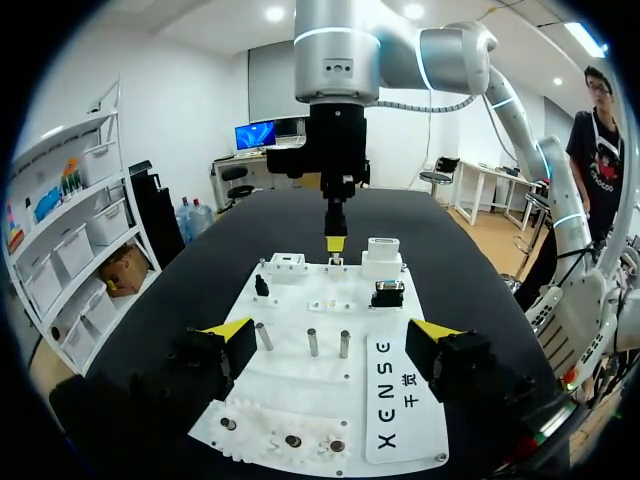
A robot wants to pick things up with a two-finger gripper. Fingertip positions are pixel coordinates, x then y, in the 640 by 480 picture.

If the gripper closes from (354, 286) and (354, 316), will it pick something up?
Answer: No

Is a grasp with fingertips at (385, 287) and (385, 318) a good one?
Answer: Yes

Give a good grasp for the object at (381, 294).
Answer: [[360, 290], [415, 314]]

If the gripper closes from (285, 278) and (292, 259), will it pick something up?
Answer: Yes

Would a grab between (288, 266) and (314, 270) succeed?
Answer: No

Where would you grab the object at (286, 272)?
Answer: [[267, 262], [316, 265]]

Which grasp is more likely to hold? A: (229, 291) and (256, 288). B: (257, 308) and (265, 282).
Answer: B

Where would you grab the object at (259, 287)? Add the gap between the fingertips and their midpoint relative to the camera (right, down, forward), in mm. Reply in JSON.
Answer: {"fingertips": [[249, 296], [278, 293]], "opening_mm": 40, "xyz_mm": [-88, 67, 265]}

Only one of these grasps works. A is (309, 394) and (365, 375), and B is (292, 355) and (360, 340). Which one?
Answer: B

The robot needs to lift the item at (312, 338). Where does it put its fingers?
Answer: [[300, 358], [356, 346]]

